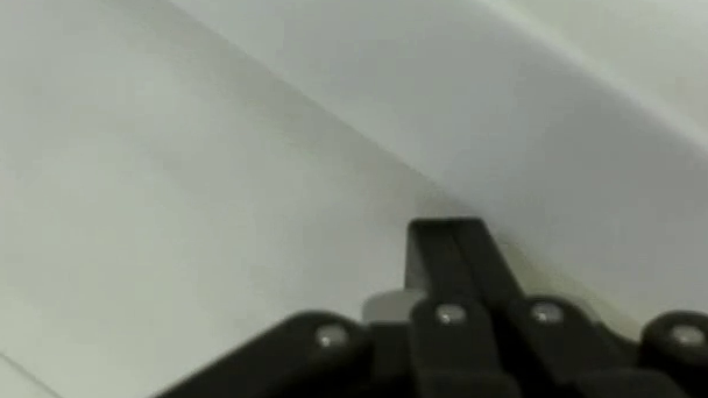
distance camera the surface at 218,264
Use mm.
220 mm.

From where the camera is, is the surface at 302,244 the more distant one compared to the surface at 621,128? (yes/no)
Yes.

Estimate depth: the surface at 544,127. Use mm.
163 mm.

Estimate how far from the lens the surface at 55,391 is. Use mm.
277 mm.

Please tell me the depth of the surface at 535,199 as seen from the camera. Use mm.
171 mm.

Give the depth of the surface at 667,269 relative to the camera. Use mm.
168 mm.

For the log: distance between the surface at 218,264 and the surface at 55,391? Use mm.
97 mm.

